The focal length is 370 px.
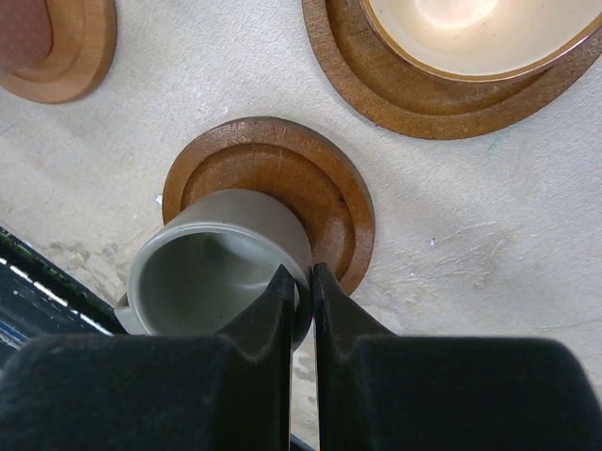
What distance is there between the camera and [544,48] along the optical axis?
8.6cm

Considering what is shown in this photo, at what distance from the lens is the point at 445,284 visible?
0.187m

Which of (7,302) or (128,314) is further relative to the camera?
(7,302)

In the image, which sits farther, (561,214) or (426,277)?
(426,277)

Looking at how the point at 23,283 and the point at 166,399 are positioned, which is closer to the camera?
the point at 166,399

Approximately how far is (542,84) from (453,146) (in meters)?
0.038

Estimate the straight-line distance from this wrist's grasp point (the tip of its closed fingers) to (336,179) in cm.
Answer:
4.3

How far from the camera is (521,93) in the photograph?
13.4cm

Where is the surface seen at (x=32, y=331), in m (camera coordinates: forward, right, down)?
(0.273, -0.206, 0.075)

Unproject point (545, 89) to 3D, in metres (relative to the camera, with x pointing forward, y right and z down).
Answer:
(0.132, 0.086, -0.051)

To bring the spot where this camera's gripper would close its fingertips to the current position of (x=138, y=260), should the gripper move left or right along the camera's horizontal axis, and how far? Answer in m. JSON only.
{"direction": "left", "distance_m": 0.056}

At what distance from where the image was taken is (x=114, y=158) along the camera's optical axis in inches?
7.73

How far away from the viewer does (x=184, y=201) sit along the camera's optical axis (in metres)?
0.187

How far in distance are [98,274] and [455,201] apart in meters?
0.219

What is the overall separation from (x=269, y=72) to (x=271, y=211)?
6.3 cm

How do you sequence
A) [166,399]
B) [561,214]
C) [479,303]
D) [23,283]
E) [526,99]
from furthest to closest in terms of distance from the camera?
1. [23,283]
2. [479,303]
3. [561,214]
4. [526,99]
5. [166,399]

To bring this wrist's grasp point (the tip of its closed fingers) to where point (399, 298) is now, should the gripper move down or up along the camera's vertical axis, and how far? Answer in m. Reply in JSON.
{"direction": "down", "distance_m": 0.020}

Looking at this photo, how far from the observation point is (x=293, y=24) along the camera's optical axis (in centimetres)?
15.0

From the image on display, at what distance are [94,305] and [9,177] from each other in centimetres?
9.6

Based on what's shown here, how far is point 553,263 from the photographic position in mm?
170

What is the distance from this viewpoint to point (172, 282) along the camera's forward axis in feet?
0.498

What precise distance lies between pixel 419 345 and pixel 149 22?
18.2 centimetres

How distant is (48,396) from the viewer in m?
0.031

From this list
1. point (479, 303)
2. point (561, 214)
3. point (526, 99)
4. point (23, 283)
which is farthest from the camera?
point (23, 283)

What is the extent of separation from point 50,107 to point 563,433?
0.238 metres

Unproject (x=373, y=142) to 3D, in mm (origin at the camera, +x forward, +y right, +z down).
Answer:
(164, 29, -39)

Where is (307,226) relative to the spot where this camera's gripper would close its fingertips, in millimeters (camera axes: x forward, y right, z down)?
(30, 1, -18)
